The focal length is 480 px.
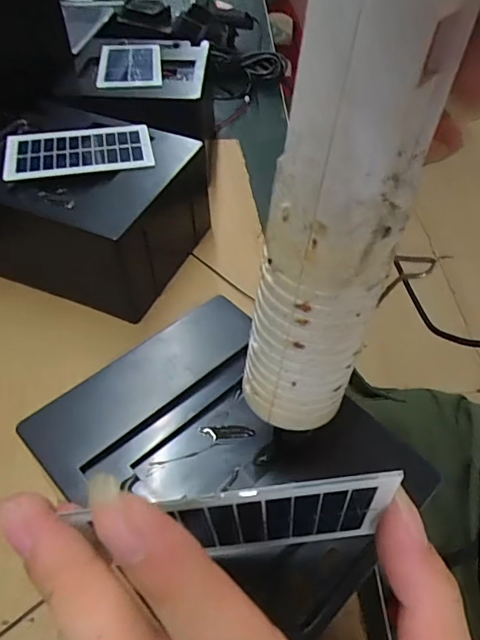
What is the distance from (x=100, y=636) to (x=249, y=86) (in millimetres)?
561

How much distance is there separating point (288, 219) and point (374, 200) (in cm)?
2.3

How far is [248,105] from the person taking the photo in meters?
0.547

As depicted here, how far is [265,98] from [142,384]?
0.451 meters

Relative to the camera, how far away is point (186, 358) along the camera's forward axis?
227 mm

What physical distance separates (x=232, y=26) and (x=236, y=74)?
0.122 meters

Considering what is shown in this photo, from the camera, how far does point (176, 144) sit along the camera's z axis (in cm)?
34.4

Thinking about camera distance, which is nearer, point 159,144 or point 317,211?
point 317,211

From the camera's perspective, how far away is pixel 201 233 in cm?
39.9

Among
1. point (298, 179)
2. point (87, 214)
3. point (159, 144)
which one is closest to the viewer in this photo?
point (298, 179)

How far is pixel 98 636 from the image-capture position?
4.45 inches

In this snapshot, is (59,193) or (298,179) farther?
(59,193)

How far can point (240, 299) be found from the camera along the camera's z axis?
1.137 feet

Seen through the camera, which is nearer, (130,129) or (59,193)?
(59,193)

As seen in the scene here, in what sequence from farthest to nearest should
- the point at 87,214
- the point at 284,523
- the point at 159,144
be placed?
the point at 159,144 → the point at 87,214 → the point at 284,523

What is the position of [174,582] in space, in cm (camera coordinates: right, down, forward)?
(-1.4, 5.5, 10.0)

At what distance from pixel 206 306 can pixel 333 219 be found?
137mm

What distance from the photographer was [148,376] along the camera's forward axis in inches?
8.58

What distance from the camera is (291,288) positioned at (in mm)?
138

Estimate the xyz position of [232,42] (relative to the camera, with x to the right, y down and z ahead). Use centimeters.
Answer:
(-0.9, -37.5, 66.2)

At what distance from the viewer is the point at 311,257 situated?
0.418 feet

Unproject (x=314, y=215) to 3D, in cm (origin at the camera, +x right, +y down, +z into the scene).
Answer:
(1.9, -2.6, 12.1)

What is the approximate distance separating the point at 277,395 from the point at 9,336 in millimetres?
222
